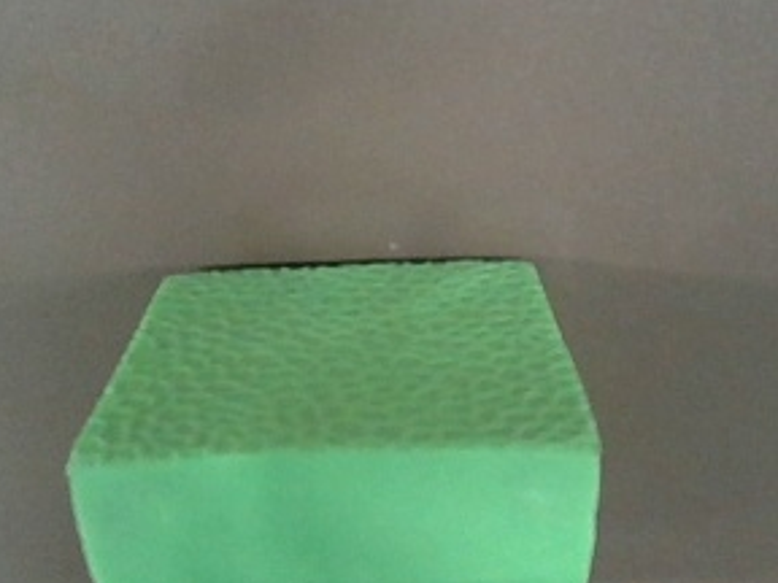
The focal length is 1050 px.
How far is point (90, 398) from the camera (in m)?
0.190
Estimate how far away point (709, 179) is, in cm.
16.7
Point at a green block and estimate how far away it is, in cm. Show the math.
Position in the image: (336, 462)
Endpoints: (88, 556), (593, 537)
Size in the image = √((593 − 88)² + (556 − 537)²) = 505 px
Real size ≈ 5.9 cm
Depth = focal length × real size ÷ size in the image = 1050 × 5.9 ÷ 505 = 12.3 cm
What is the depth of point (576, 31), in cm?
15.6
